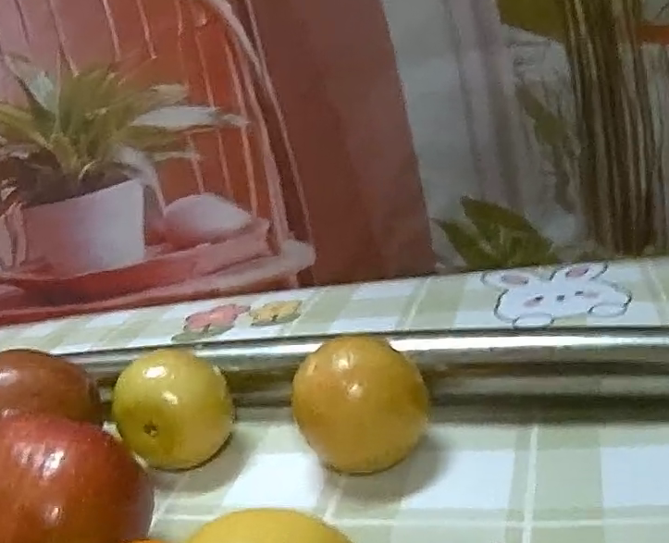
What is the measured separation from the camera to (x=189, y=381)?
0.25 meters

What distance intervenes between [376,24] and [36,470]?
0.48 m

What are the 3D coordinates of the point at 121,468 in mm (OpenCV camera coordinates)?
(-62, 56, 190)

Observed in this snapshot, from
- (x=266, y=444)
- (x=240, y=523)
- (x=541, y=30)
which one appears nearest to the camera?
(x=240, y=523)

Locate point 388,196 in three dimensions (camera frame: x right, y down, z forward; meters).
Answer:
(0.048, -0.068, 0.620)

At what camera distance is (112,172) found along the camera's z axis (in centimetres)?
65.1

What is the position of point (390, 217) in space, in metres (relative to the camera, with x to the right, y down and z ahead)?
(0.051, -0.049, 0.626)

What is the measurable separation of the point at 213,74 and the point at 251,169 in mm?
95

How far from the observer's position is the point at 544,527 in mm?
192

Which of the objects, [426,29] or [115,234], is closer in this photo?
[426,29]

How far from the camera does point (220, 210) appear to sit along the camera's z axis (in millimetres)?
651

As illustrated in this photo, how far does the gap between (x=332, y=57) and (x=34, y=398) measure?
423 mm

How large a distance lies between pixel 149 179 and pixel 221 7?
0.18m

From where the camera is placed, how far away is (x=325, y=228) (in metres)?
0.64

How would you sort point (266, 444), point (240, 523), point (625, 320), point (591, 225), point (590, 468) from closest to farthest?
point (240, 523)
point (590, 468)
point (266, 444)
point (625, 320)
point (591, 225)

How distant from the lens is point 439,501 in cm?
21.4

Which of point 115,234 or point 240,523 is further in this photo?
point 115,234

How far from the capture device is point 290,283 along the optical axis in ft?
2.18

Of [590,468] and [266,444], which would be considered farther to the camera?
[266,444]

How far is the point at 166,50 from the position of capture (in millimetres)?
598

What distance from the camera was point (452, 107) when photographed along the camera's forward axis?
1.898 feet

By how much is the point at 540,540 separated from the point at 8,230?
0.66 meters

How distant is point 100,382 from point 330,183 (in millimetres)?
355
